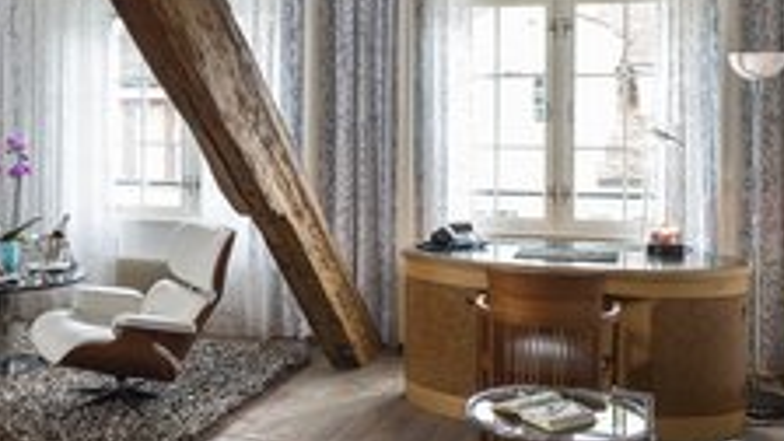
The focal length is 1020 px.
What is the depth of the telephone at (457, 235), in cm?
504.8
